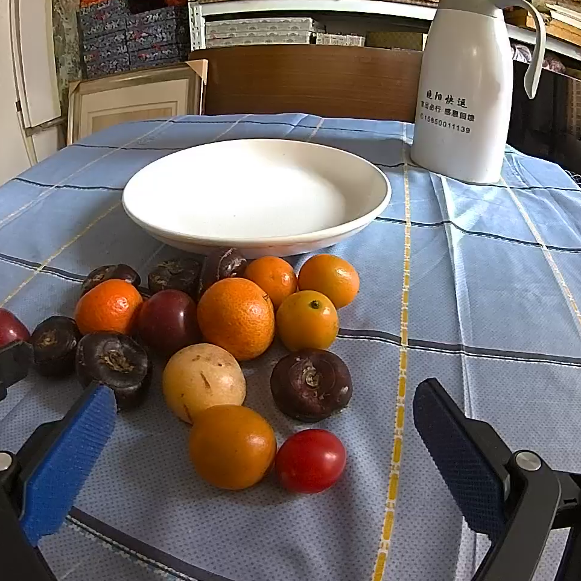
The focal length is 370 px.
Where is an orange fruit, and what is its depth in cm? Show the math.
Position in the image: (234, 313)
Edges: (202, 295), (272, 337)
Size in pixels = √((272 − 202)² + (337 − 295)²) = 82 px
Real size ≈ 4.4 cm
Depth = focal length × real size ÷ size in pixels = 370 × 4.4 ÷ 82 = 19.9 cm
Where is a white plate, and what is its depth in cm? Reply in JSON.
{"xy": [262, 198], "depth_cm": 37.6}
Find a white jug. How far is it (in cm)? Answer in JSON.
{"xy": [466, 60], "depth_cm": 36.0}
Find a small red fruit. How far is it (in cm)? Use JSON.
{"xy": [312, 460], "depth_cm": 13.8}
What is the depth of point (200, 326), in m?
0.202
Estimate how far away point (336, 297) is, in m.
0.231
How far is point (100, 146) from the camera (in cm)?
60.9
